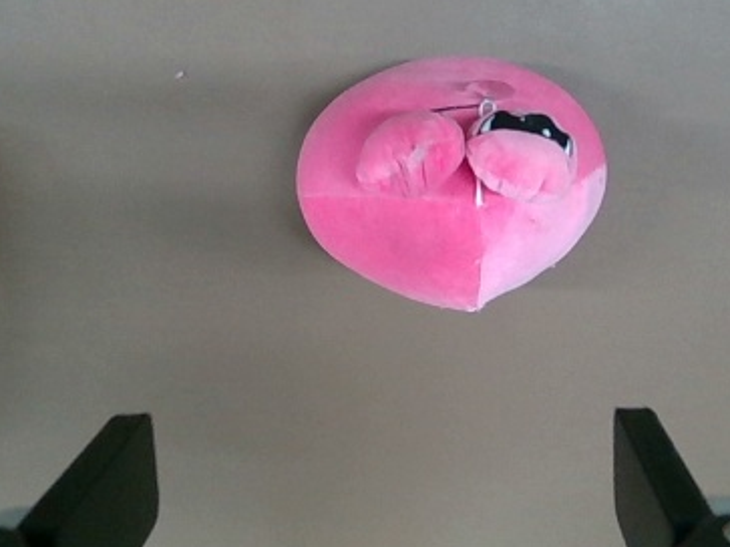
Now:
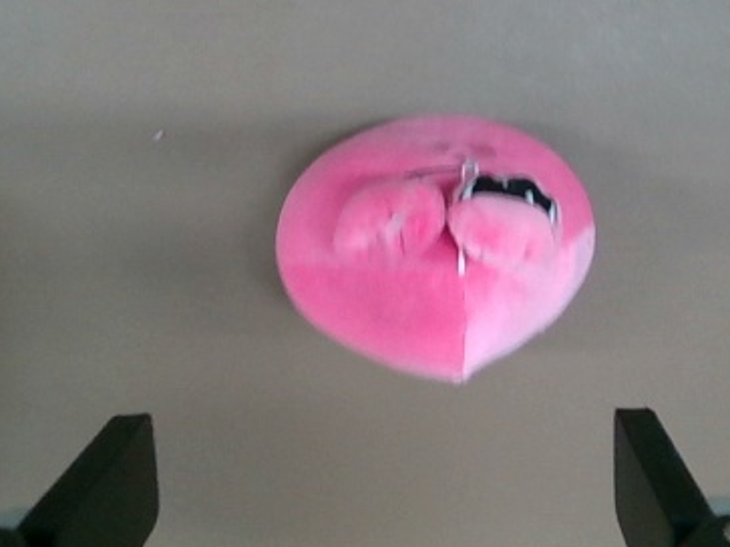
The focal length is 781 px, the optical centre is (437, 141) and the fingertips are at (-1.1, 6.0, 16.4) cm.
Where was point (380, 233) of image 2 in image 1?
[402, 164]
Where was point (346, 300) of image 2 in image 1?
[365, 231]
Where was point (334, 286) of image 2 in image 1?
[354, 217]
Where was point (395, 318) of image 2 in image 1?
[412, 249]
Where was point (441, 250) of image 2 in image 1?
[460, 182]
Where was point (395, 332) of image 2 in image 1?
[412, 263]
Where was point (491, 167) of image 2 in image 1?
[509, 105]
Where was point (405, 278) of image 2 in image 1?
[424, 209]
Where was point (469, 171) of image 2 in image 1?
[487, 108]
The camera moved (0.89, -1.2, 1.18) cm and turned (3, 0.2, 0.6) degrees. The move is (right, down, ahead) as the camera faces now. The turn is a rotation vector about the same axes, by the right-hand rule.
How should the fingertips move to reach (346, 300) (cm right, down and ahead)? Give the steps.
In image 1: (365, 231)
Lens distortion: small
Without the rotation = (365, 231) rotated by (-3, -0.2, -0.6) degrees = (363, 274)
Disparity in y = 274 - 300 = -26 px
Pixels from centre = 274 - 141 = 133 px
Depth = (focal length * move down - pixels from centre * move ahead) / disparity = (781 * (-1.2) - 133 * 1.18) / (-26) = (-937.2 - 156.94) / (-26) = -1094.14 / (-26) = 42.1 cm
Right of the camera = (x - centre x) * depth / focal length = (346 - 437) * 42.1 / 781 = -4.9 cm
Down from the camera = (y - centre y) * depth / focal length = (300 - 141) * 42.1 / 781 = 8.6 cm
Offset = (right, down, depth) - fingertips = (-4.9, 8.6, 42.1) - (-1.1, 6.0, 16.4) = (-3.8, 2.6, 25.7) cm
Between the fingers? no
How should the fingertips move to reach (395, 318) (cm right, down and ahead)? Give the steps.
In image 1: (412, 249)
Lens distortion: small
Without the rotation = (412, 249) rotated by (-3, -0.2, -0.6) degrees = (410, 291)
Disparity in y = 291 - 318 = -27 px
Pixels from centre = 291 - 141 = 150 px
Depth = (focal length * move down - pixels from centre * move ahead) / disparity = (781 * (-1.2) - 150 * 1.18) / (-27) = (-937.2 - 177) / (-27) = -1114.2 / (-27) = 41.3 cm
Right of the camera = (x - centre x) * depth / focal length = (395 - 437) * 41.3 / 781 = -2.2 cm
Down from the camera = (y - centre y) * depth / focal length = (318 - 141) * 41.3 / 781 = 9.4 cm
Offset = (right, down, depth) - fingertips = (-2.2, 9.4, 41.3) - (-1.1, 6.0, 16.4) = (-1.1, 3.4, 24.9) cm
Between the fingers? no
